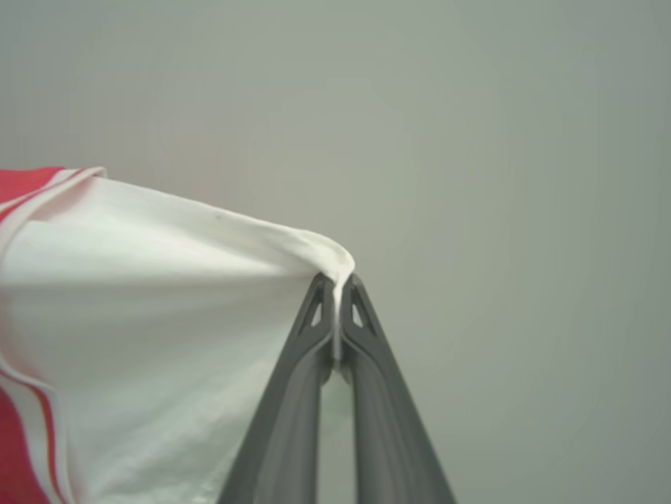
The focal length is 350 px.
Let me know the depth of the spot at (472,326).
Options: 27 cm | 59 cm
27 cm
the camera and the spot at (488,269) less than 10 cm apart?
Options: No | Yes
No
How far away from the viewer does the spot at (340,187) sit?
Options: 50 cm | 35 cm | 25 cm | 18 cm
25 cm
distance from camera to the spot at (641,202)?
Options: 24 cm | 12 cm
24 cm
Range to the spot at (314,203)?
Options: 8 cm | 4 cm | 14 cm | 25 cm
25 cm
